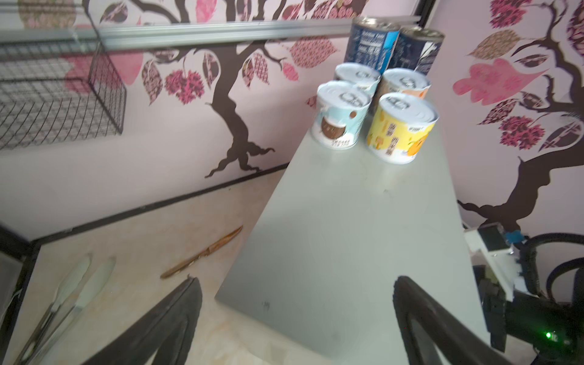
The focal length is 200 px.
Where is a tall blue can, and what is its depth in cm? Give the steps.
Position in the image: (374, 34)
Edges: (349, 36), (392, 49)
Size in pixels = sqrt((392 - 349)**2 + (49 - 36)**2) = 45 px
Physical size ~ 7.8 cm
Distance from the camera = focal length * physical size / size in pixels = 200 * 7.8 / 45 = 34.7 cm
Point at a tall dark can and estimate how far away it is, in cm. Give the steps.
Position in the image: (418, 43)
Edges: (395, 43), (435, 57)
Size in pixels = sqrt((435 - 395)**2 + (57 - 43)**2) = 42 px
Physical size ~ 7.0 cm
Distance from the camera = focal length * physical size / size in pixels = 200 * 7.0 / 42 = 33.3 cm
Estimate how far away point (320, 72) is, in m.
0.652
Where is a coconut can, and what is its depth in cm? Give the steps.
Position in the image: (343, 102)
Edges: (326, 146), (348, 82)
Size in pixels = sqrt((348 - 326)**2 + (146 - 82)**2) = 68 px
Physical size ~ 9.3 cm
Distance from the camera = focal length * physical size / size in pixels = 200 * 9.3 / 68 = 27.4 cm
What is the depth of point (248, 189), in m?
0.685
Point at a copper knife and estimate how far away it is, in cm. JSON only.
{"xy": [224, 241], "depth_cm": 55.4}
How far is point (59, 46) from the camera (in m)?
0.339
